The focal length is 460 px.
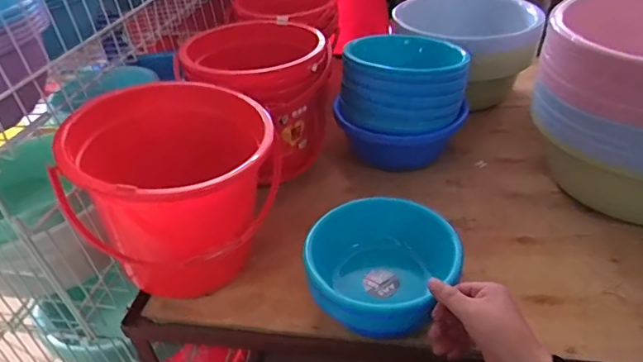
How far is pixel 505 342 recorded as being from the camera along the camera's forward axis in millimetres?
465

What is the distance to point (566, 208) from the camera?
78.1cm

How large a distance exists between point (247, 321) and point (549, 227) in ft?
1.621

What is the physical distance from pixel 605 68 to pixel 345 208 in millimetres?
387

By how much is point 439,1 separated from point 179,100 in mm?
739

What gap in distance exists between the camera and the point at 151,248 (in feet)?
2.033

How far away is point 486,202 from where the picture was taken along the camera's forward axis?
823 millimetres

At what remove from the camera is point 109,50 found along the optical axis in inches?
47.09

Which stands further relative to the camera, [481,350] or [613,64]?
[613,64]

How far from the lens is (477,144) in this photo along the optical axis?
3.363ft

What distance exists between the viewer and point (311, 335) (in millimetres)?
628

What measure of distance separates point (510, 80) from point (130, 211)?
805 millimetres

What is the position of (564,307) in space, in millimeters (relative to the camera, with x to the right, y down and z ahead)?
(327, 171, 625)

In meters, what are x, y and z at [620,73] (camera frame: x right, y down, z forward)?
(0.384, -0.139, 0.596)

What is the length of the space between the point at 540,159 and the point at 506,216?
0.163m

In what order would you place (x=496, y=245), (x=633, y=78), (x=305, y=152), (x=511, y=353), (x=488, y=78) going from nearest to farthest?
(x=511, y=353) → (x=633, y=78) → (x=496, y=245) → (x=305, y=152) → (x=488, y=78)

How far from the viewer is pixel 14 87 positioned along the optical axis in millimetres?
542

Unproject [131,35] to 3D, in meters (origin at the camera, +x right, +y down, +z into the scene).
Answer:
(-0.502, -0.384, 1.228)

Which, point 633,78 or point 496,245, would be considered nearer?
point 633,78

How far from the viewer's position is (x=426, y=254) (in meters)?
0.640

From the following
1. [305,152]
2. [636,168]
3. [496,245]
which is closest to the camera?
[636,168]

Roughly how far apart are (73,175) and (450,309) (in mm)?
445

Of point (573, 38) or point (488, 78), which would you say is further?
point (488, 78)
